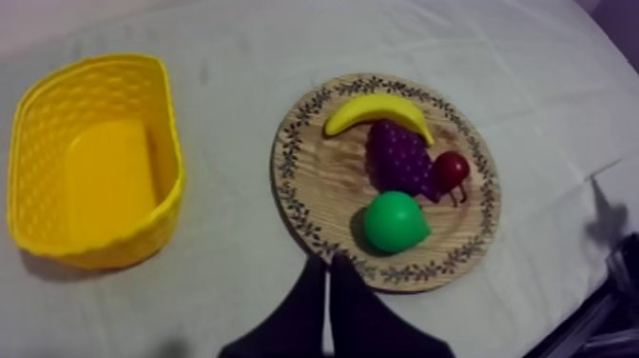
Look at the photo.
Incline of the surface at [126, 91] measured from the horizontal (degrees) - 82°
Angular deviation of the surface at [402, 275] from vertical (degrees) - 84°
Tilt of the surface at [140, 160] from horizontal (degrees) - 1°
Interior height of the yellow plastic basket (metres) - 0.11m
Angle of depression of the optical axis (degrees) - 61°
